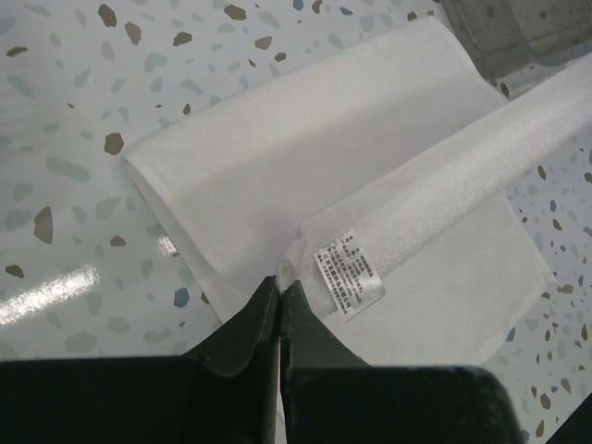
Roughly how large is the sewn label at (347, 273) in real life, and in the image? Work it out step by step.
Physical size ≈ 3.1 cm
Edges: (330, 243), (366, 306)
Apparent size = √((366 − 330)² + (306 − 243)²) = 73 px
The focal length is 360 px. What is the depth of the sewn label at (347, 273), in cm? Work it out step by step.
Distance = focal length × physical size / apparent size = 360 × 3.1 / 73 = 15.3 cm
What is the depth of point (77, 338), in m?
0.258
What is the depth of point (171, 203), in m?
0.296
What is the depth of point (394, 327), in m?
0.349
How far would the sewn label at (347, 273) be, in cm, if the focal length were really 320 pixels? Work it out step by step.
Distance = focal length × physical size / apparent size = 320 × 3.1 / 73 = 13.6 cm
